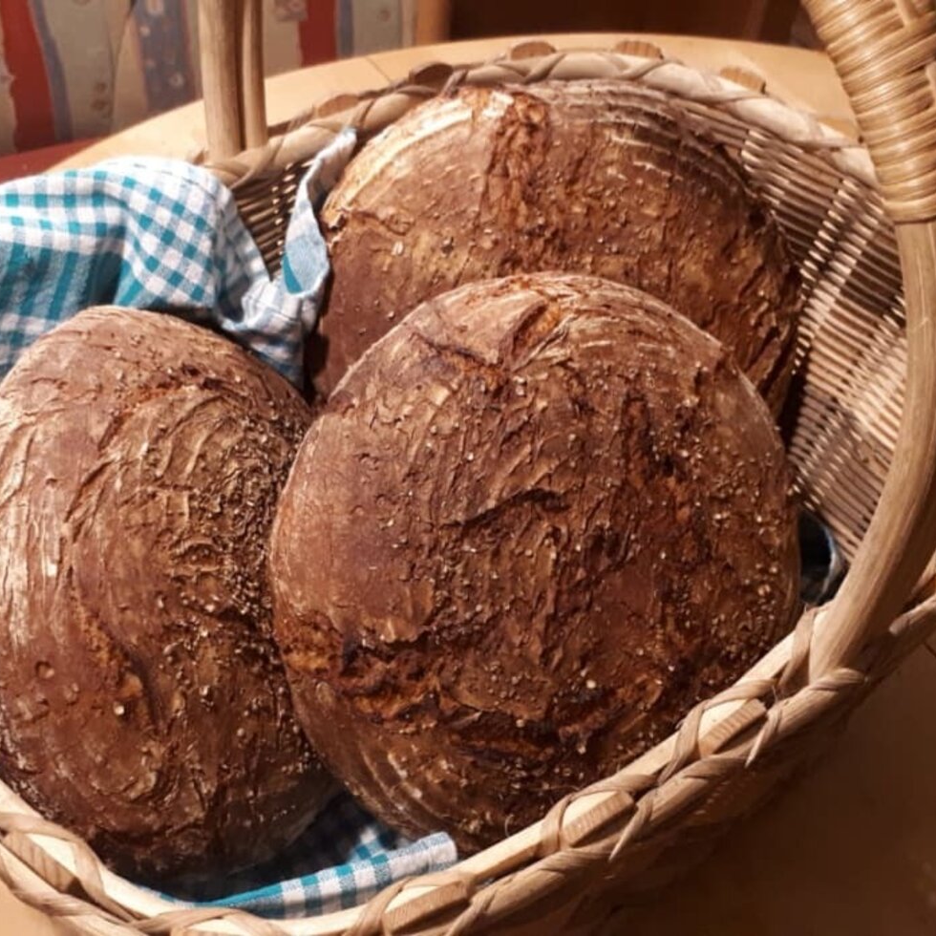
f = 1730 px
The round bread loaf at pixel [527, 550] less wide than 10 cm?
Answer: no
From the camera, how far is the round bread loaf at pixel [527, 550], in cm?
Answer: around 69.8 cm
